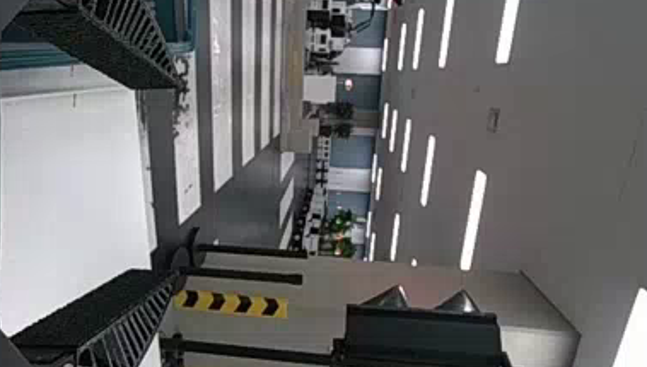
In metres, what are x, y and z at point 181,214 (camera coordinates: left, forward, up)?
(1.004, 2.578, -0.218)

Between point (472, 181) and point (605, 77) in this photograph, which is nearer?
point (605, 77)

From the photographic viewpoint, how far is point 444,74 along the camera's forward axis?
5.967 m

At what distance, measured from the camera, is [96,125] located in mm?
491

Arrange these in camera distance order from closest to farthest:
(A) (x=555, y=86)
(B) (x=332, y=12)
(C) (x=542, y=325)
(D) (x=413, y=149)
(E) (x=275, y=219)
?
(C) (x=542, y=325), (A) (x=555, y=86), (E) (x=275, y=219), (D) (x=413, y=149), (B) (x=332, y=12)

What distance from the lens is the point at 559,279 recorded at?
268.3 centimetres

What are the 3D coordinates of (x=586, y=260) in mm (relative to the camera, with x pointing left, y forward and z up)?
(-1669, 2408, -490)

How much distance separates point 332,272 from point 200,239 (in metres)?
1.105

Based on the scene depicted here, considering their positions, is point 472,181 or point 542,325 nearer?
point 542,325

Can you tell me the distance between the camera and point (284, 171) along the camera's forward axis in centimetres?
727.3

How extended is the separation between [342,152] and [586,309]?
11.363 m

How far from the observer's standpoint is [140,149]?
1.981 meters

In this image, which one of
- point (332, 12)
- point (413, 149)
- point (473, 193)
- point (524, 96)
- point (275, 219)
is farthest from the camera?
point (332, 12)

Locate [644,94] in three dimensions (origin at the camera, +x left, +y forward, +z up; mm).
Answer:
(-1730, 2047, 481)

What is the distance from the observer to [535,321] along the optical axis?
99.47 inches

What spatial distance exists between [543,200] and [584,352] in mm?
1093

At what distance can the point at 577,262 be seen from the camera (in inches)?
98.13

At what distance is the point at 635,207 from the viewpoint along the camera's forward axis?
2056mm

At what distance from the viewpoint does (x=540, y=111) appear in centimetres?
307.0

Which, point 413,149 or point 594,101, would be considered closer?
point 594,101

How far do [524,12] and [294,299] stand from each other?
10.738 feet

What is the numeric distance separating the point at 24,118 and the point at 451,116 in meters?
5.615

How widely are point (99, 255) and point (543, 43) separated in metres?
3.567
